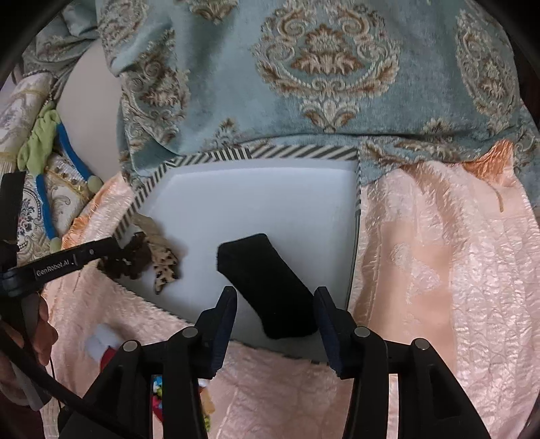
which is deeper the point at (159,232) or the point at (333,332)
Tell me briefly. It's the point at (159,232).
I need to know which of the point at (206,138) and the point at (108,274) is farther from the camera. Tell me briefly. The point at (206,138), I'd say.
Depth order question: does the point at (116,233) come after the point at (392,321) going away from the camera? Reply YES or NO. YES
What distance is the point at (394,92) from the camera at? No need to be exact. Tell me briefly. Approximately 20 centimeters.
